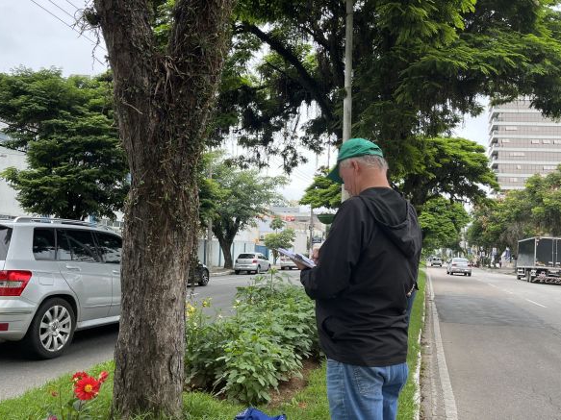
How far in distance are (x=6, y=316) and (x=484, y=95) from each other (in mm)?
9224

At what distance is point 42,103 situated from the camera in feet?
50.3

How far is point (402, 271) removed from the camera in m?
2.15

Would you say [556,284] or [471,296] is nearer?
[471,296]

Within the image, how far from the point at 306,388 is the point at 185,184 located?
2.50 metres

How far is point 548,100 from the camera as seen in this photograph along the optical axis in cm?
953

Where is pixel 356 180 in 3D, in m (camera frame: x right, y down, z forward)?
(0.35, -0.14, 2.29)

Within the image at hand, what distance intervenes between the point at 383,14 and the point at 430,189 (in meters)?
12.8

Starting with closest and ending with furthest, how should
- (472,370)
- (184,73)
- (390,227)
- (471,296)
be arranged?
(390,227)
(184,73)
(472,370)
(471,296)

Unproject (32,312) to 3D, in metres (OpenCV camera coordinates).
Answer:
(-2.91, 1.21, 5.82)

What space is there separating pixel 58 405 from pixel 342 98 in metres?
7.86

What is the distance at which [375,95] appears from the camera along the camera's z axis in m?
9.05

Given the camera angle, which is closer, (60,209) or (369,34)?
(369,34)

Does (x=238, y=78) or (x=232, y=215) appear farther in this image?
(x=232, y=215)

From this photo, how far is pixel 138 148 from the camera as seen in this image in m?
3.17

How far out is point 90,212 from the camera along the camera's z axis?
16866 millimetres

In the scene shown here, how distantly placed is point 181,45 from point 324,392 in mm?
3205

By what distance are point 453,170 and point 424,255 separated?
33.6 metres

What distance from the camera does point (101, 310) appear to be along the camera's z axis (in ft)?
23.3

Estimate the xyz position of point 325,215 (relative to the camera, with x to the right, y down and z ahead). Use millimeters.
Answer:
(309, 39, 3381)

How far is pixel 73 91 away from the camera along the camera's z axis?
51.1 ft

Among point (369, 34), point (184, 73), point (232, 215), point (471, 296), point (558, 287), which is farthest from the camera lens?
point (232, 215)

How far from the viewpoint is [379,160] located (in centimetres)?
228
